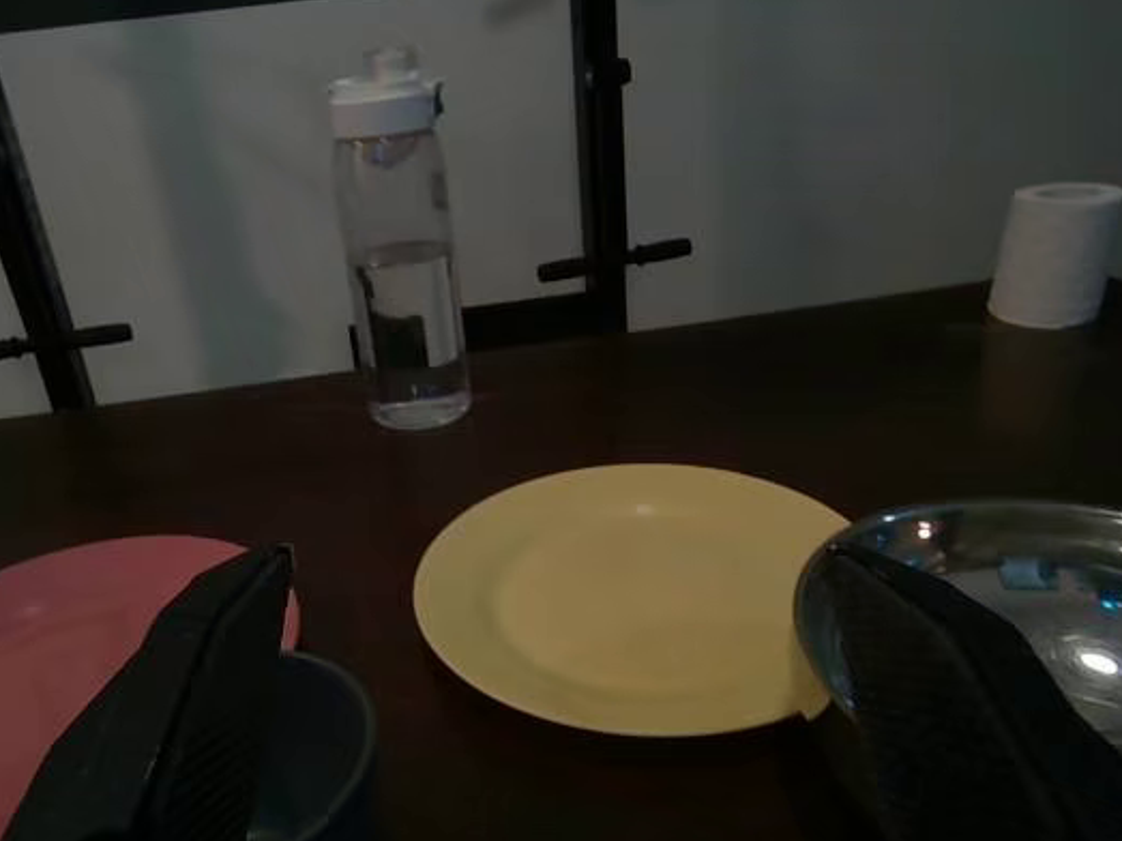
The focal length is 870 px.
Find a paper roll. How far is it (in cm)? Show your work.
Position in the image: (1054, 254)
Edge pixels: (1038, 329), (1071, 183)
Span in the image = √((1071 − 1038)² + (329 − 183)²) = 150 px
Real span ≈ 10.7 cm
Depth = focal length × real span ÷ span in the image = 870 × 10.7 ÷ 150 = 62.1 cm
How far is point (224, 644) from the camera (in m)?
0.079
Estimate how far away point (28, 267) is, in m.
1.250
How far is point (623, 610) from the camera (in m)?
0.393
